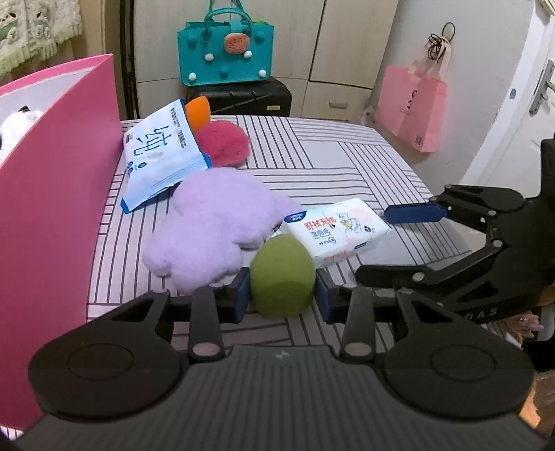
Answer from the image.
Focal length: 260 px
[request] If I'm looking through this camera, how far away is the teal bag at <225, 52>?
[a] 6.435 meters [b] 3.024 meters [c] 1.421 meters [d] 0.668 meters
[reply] [d]
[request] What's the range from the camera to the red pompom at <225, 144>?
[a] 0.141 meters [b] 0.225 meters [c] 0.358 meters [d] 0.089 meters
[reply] [b]
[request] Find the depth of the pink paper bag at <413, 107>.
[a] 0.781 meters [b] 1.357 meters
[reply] [a]
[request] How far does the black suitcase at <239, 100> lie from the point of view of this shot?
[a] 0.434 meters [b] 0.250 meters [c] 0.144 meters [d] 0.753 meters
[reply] [d]
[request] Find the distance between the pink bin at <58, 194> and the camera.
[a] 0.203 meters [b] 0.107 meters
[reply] [b]
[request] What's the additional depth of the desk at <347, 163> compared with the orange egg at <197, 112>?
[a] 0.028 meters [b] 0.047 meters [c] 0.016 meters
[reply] [b]
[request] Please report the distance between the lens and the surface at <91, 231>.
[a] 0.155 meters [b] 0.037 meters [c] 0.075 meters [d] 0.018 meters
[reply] [a]
